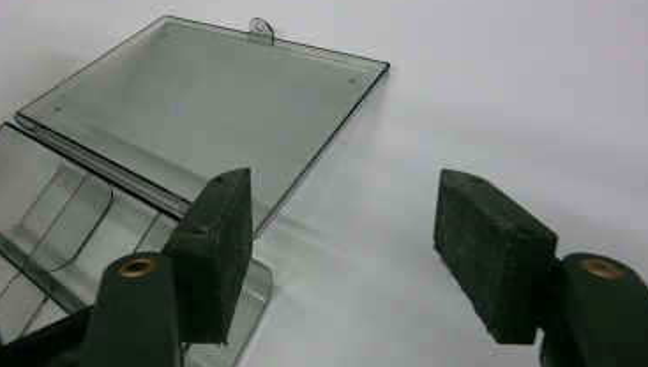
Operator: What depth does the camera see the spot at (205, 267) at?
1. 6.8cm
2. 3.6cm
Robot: 1
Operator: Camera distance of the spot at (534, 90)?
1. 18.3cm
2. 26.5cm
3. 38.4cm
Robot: 1
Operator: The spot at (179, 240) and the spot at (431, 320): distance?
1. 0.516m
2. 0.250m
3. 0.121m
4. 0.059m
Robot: 3
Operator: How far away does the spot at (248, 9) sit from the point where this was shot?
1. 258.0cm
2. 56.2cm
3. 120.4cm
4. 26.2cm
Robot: 4
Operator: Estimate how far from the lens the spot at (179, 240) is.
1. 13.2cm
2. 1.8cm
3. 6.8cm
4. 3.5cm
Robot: 3
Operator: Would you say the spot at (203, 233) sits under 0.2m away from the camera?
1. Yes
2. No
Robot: 1
